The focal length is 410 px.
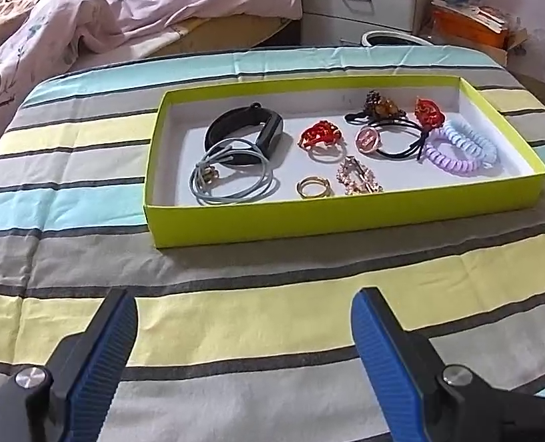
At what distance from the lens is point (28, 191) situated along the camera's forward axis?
0.28 meters

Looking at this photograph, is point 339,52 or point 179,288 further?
point 339,52

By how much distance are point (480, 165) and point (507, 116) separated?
0.11 metres

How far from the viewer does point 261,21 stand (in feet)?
3.65

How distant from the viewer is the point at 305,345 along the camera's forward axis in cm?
20.4

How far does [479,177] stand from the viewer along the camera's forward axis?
0.29 metres

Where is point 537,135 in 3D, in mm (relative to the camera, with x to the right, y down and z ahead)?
(265, -79, 339)

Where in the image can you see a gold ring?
(313,187)

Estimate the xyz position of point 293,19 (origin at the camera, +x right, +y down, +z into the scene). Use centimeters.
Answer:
(7.2, -63.5, 118.7)

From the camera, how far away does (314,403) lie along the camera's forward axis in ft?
0.60

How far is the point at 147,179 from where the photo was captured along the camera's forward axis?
244mm

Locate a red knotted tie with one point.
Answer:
(320, 136)

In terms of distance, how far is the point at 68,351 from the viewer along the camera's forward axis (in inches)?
3.27

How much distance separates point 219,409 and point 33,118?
1.151 ft

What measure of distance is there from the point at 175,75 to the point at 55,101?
0.452 ft

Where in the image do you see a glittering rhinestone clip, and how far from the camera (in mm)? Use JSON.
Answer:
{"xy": [359, 177], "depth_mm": 291}

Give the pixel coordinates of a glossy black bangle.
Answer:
[243, 121]

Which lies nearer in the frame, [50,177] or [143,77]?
[50,177]

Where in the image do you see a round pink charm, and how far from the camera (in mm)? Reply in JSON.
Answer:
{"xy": [367, 140], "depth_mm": 306}

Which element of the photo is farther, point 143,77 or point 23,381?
point 143,77

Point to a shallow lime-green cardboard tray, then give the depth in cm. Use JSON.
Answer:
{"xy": [339, 219], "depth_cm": 24.6}

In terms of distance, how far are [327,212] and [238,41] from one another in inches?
38.58

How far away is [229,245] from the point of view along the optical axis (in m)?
0.25
